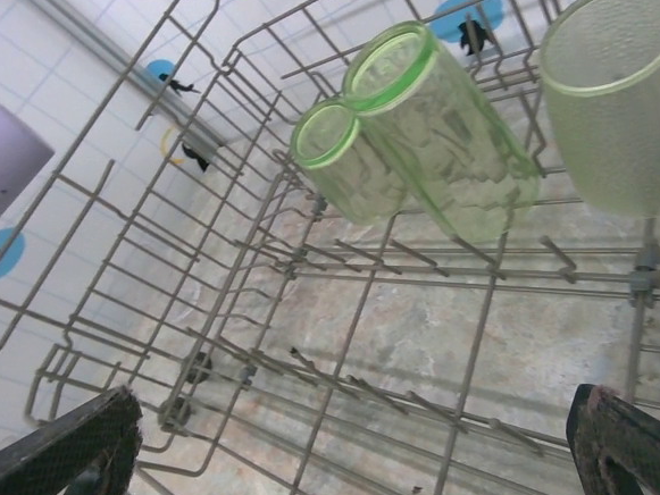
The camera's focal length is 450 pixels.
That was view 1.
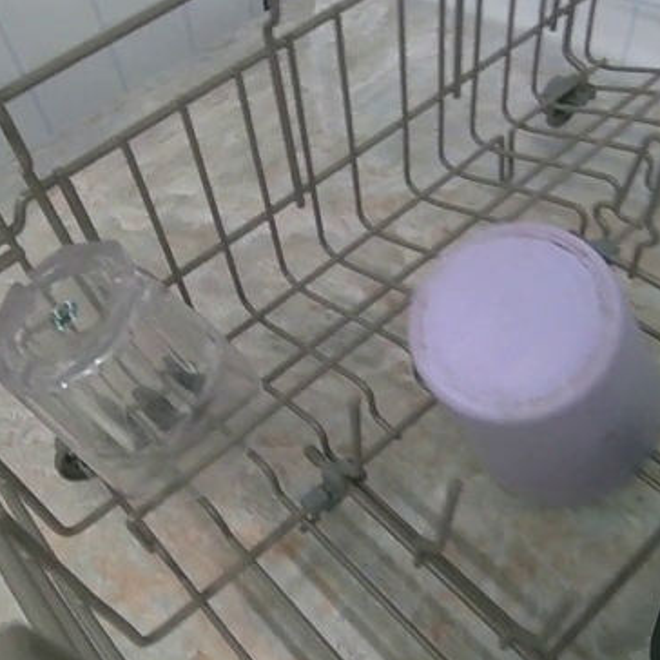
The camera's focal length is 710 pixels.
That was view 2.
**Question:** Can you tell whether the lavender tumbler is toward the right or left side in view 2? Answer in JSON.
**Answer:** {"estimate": "right"}

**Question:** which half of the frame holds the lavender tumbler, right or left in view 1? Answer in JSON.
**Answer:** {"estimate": "left"}

